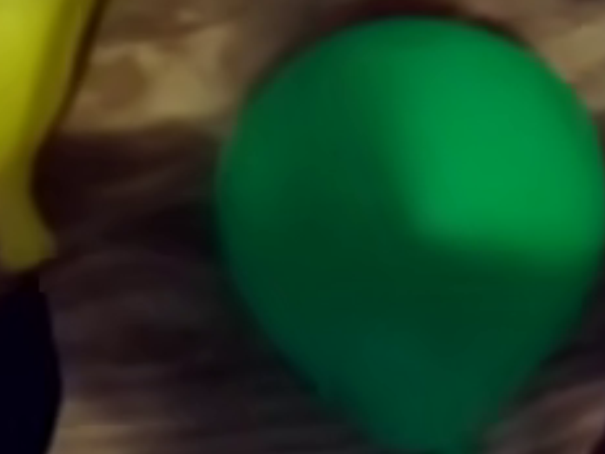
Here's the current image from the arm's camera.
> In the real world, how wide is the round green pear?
About 6.5 centimetres.
